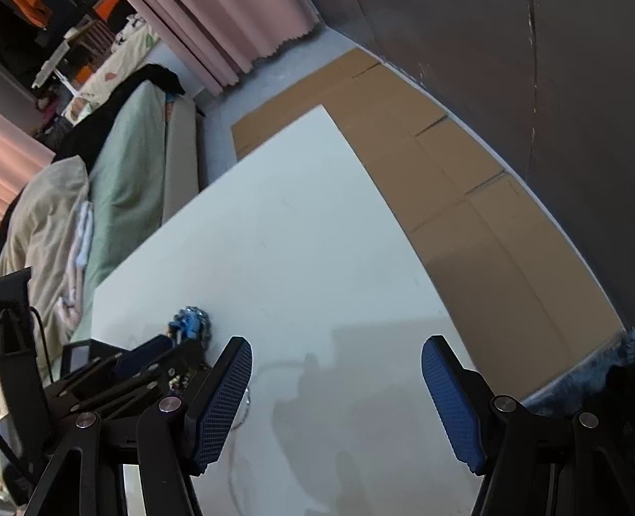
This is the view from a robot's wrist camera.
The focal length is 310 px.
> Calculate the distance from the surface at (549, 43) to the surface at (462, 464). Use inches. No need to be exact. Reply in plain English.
The direct distance between the surface at (549, 43) and the surface at (462, 464) works out to 20 inches.
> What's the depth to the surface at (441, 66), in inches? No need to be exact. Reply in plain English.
The camera sees the surface at (441, 66) at a depth of 25 inches.
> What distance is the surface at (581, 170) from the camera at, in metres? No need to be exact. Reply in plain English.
The distance between the lens and the surface at (581, 170) is 0.36 metres.
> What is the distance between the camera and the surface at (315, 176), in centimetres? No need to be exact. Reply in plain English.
Along the camera's viewing axis, the surface at (315, 176) is 26 centimetres out.
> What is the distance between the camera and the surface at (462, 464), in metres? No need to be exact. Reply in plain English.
The range from the camera to the surface at (462, 464) is 0.13 metres.
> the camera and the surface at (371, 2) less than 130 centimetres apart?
Yes
